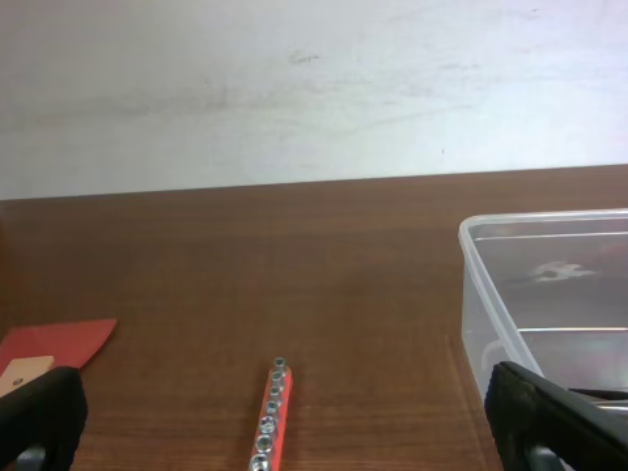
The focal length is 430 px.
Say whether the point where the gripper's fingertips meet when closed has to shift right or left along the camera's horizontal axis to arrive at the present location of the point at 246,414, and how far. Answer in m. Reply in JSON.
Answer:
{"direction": "left", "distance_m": 0.039}

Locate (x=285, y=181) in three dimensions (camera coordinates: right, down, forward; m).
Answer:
(-0.043, -0.082, 0.641)

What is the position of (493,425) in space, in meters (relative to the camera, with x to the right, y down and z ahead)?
(0.040, 0.042, 0.095)

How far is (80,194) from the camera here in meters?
0.658

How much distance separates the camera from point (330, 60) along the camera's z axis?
0.556 meters

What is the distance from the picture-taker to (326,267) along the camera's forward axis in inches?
17.19

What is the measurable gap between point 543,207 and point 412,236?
0.172 metres

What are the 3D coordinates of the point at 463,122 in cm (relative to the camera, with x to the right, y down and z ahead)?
(20.4, -15.5, 59.3)

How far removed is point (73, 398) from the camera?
8.8cm

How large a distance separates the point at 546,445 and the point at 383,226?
43.1cm

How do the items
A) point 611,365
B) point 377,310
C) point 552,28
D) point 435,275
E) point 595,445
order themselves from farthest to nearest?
point 552,28
point 435,275
point 377,310
point 611,365
point 595,445

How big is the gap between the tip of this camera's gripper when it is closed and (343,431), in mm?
201

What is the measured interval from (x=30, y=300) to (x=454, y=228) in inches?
18.11

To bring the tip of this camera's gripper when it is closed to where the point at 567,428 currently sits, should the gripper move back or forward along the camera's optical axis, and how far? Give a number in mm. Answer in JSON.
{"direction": "back", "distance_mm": 23}

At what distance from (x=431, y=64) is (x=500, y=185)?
185mm

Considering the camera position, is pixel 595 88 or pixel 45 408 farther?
pixel 595 88

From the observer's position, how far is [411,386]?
30.1cm

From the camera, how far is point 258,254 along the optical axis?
0.468 m

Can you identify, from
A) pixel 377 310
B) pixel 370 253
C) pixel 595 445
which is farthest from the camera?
pixel 370 253

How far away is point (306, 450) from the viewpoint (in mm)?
261

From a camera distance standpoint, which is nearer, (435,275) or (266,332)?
(266,332)

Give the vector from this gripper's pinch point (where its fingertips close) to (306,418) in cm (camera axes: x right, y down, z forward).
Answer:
(0.2, 8.7, 18.7)

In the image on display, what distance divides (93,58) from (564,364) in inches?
24.93

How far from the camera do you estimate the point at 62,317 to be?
387mm

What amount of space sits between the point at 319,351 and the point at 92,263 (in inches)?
11.74

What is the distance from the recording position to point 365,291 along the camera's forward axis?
400 mm
